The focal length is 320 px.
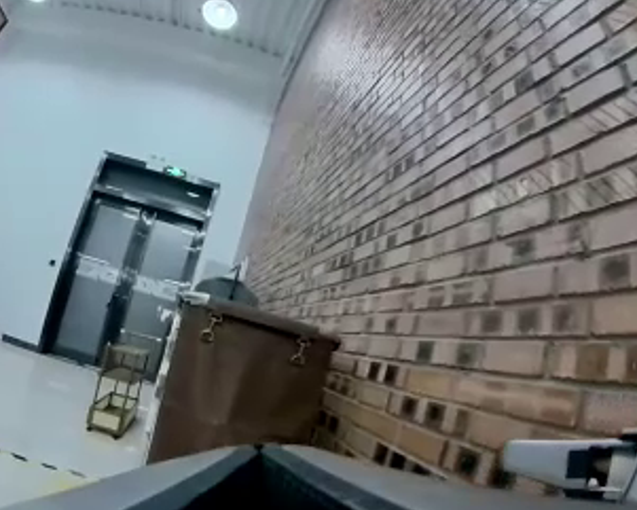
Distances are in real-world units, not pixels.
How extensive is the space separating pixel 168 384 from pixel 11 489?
4.113 feet

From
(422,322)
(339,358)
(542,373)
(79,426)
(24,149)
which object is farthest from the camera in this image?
(24,149)

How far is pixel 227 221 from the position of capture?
471.2cm

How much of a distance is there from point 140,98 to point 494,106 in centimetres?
543.8

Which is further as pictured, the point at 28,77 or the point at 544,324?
the point at 28,77

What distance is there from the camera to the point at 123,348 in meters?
2.209

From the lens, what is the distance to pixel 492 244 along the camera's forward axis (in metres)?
0.604

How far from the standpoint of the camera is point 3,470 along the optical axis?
2.828 ft

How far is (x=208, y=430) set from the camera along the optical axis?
24.47 inches

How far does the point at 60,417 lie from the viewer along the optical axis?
1733 mm

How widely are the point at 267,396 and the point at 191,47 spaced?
6216 mm

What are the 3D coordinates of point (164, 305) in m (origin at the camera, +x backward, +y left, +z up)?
(-4.179, 2.204, -0.705)

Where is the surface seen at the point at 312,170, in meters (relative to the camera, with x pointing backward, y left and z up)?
(-2.011, 0.032, 0.532)

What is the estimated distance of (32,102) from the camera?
3712 mm

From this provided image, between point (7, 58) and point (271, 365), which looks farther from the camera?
point (7, 58)

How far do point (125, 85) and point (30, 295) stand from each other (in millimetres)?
3662

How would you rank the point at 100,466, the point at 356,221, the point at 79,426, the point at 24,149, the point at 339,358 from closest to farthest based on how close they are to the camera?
the point at 339,358
the point at 356,221
the point at 100,466
the point at 79,426
the point at 24,149

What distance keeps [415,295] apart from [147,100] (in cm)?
543.6

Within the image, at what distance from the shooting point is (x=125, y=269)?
406.9 centimetres

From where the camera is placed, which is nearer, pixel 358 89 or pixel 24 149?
pixel 358 89

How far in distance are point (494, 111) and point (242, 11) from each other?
18.097ft

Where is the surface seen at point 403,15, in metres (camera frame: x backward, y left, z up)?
(-1.307, -0.412, 1.072)

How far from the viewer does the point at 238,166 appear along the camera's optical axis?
4.934m
